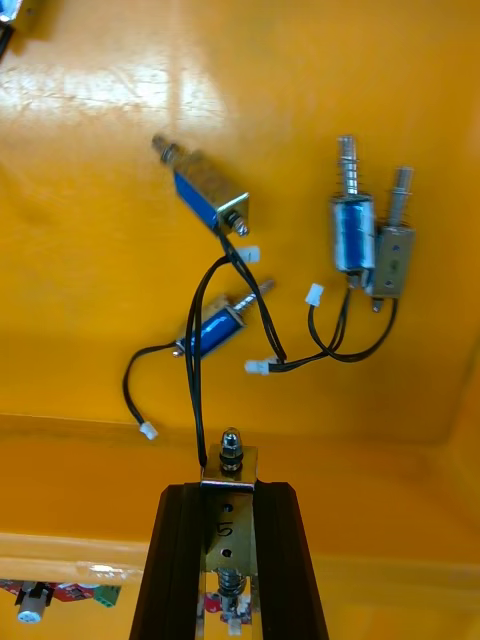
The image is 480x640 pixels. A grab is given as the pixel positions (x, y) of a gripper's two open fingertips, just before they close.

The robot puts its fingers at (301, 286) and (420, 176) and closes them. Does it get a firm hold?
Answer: Yes

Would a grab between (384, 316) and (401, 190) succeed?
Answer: Yes

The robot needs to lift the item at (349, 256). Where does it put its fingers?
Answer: [[300, 234], [426, 245]]

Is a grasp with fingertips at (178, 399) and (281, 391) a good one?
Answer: No

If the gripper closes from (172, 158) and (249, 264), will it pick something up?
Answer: No

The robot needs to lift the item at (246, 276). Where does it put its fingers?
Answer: [[154, 341], [281, 180]]

